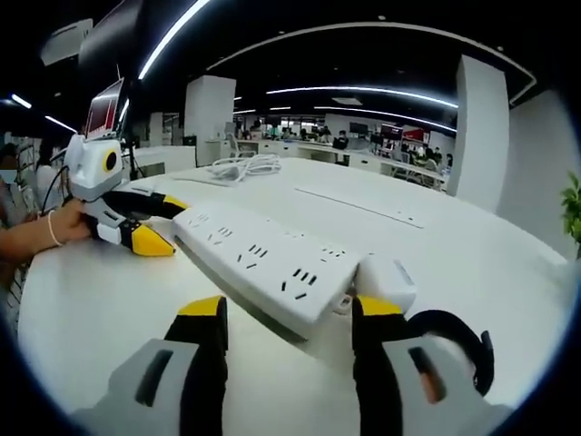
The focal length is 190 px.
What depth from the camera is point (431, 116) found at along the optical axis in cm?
357.1

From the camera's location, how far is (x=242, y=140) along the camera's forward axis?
318.5 cm

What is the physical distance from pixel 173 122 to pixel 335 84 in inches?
177.84

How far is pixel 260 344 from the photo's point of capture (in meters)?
0.10

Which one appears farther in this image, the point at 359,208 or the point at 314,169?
the point at 314,169

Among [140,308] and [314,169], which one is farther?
[314,169]

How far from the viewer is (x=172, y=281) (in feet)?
0.47

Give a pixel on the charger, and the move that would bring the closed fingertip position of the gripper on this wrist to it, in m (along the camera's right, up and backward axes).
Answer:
(385, 280), offset (0.056, 0.011, 0.011)

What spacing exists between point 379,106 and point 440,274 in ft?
18.84

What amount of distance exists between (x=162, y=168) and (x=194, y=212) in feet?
6.50

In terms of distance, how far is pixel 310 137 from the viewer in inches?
161.36

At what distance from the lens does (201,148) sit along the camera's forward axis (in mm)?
3758

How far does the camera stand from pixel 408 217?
1.096 feet

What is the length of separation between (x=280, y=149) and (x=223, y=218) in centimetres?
278.4

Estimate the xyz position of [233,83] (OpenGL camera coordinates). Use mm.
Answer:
(-1403, 3359, -3809)

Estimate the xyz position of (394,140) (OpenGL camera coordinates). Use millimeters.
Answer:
(2750, 2001, -4190)

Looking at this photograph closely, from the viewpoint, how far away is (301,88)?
4.34 m

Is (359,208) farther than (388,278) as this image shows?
Yes
